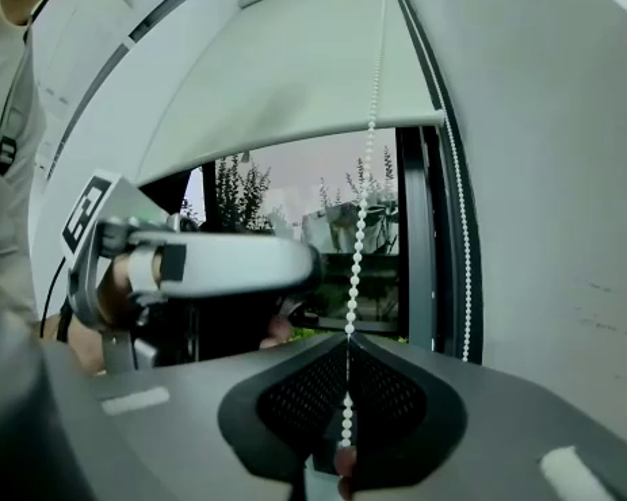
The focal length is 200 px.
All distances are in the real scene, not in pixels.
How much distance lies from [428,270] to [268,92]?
0.43 m

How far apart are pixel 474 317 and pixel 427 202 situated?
0.16 m

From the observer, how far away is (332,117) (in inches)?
11.01

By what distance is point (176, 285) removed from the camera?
0.300ft

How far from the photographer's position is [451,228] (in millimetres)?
201

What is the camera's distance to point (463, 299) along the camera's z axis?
184 millimetres

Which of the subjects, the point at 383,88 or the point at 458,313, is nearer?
the point at 458,313

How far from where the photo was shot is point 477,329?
0.17 metres

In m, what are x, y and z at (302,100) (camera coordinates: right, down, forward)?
(-0.028, -0.259, 0.311)

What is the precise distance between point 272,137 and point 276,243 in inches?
11.00

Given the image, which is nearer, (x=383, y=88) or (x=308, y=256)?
(x=308, y=256)

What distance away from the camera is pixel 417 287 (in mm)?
241

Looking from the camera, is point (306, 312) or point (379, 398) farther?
point (306, 312)

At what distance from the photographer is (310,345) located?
0.296 ft

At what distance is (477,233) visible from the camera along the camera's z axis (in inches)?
7.32

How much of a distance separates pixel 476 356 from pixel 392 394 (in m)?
0.18

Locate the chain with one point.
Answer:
[359, 234]

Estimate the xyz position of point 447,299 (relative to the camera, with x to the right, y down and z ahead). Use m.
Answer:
(0.157, 0.062, 0.209)
